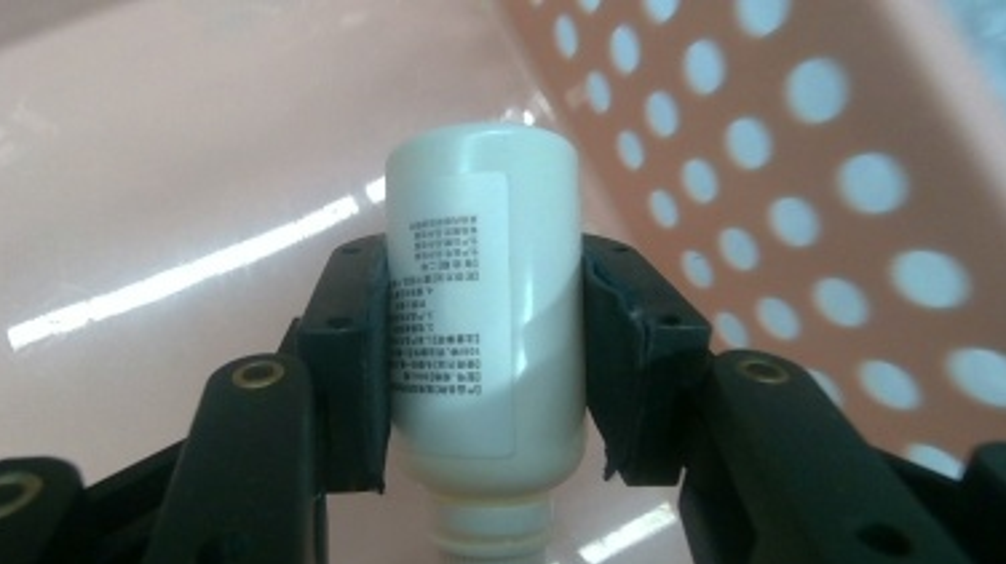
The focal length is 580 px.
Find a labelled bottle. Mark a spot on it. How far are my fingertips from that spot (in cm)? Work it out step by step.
Where the fingertips would meet: at (475, 296), depth: about 10.8 cm
Labelled bottle: at (485, 322), depth: about 9.1 cm
Ahead = object depth - fingertip depth = 9.1 - 10.8 = -1.7 cm
Right of the fingertips: about 0.1 cm
Down from the fingertips: about 0.5 cm
Straight-line distance = sqrt(ahead^2 + right^2 + down^2) = sqrt((-1.7)^2 + 0.1^2 + 0.5^2) = 1.8 cm
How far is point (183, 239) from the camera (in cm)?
14.0
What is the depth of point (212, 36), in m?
0.146
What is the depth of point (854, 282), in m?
0.090
